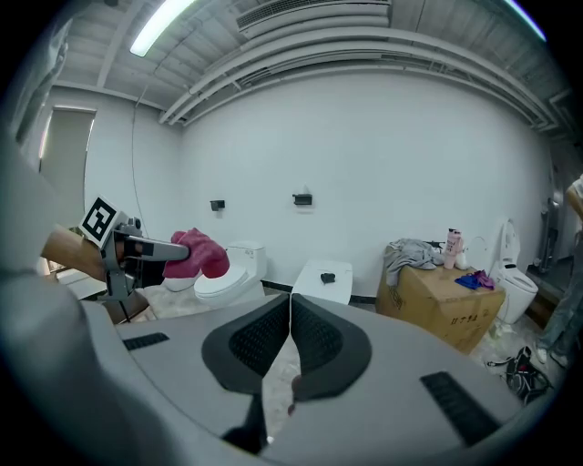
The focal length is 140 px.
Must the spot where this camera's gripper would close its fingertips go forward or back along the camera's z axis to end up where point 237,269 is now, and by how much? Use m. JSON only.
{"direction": "forward", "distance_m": 1.024}

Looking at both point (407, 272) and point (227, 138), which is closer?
point (407, 272)

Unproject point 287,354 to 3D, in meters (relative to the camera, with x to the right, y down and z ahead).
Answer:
(-0.041, 0.871, 0.775)

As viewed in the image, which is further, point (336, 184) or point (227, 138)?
point (227, 138)

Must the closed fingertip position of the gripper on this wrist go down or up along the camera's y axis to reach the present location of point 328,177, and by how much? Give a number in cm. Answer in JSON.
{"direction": "up", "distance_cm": 54.1}

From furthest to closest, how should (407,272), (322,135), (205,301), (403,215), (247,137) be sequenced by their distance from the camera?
(247,137) → (322,135) → (403,215) → (205,301) → (407,272)

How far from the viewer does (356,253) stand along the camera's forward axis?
1227 millimetres

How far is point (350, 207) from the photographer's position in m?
1.171

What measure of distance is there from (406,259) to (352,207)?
62.7 centimetres

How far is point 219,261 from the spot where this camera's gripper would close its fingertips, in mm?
174

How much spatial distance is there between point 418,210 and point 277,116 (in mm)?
1661

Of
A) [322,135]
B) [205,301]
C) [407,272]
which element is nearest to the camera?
[407,272]

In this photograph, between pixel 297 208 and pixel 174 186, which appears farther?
pixel 174 186

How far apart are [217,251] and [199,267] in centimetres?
4.1

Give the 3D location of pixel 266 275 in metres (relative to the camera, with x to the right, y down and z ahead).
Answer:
(-0.326, 0.544, 1.618)

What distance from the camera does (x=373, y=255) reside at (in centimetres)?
117.6

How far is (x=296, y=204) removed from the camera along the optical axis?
1311mm

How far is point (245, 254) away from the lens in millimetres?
1261

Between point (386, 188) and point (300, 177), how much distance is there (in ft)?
2.602

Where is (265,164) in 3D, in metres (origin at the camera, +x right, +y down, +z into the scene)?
(-0.290, -0.699, 1.348)

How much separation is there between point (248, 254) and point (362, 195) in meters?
1.167

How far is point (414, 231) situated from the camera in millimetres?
1009

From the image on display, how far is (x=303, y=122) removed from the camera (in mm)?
1145

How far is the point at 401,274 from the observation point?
73.3 cm

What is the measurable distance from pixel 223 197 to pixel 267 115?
110.7 centimetres

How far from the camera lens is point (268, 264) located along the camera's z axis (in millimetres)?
1572

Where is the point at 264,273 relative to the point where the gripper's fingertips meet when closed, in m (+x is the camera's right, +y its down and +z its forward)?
(-0.279, 0.376, 1.224)
